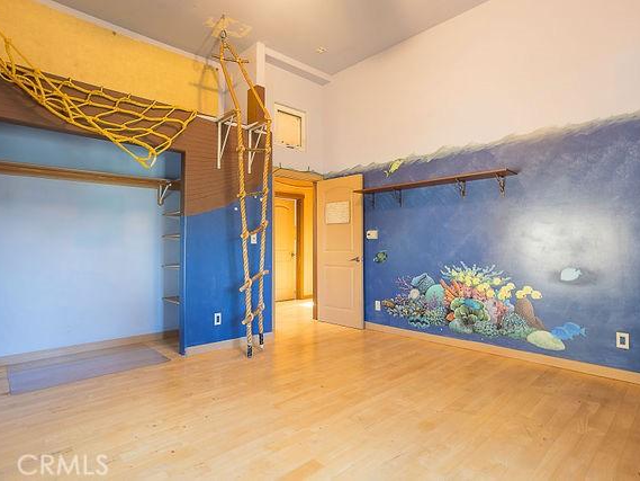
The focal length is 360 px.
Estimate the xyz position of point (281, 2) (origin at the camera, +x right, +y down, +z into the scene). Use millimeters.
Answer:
(-401, -2464, 3748)

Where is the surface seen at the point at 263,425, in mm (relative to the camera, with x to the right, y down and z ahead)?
(-341, 1110, 2169)

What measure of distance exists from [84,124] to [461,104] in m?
3.69

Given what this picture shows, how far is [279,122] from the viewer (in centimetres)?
497

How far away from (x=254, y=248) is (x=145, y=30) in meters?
2.83

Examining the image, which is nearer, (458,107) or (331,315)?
(458,107)

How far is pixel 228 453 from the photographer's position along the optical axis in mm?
1872

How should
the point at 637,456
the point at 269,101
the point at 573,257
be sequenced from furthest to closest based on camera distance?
the point at 269,101 → the point at 573,257 → the point at 637,456

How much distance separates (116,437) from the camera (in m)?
1.99

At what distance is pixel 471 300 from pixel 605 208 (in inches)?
55.8

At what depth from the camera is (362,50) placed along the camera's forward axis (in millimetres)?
4704

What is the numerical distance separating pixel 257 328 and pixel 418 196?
8.02 feet

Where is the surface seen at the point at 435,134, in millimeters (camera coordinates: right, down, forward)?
(1337, -1225, 4234)

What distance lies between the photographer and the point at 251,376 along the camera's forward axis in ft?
9.74

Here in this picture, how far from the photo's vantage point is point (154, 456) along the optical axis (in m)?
1.83

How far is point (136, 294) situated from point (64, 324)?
0.72 meters

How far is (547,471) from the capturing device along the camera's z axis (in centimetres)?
177

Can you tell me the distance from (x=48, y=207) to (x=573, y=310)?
4977 millimetres

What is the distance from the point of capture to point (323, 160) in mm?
5495

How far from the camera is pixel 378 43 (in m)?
4.56

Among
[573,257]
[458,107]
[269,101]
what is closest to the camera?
[573,257]

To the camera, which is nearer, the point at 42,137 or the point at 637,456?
the point at 637,456

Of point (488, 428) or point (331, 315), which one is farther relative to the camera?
point (331, 315)
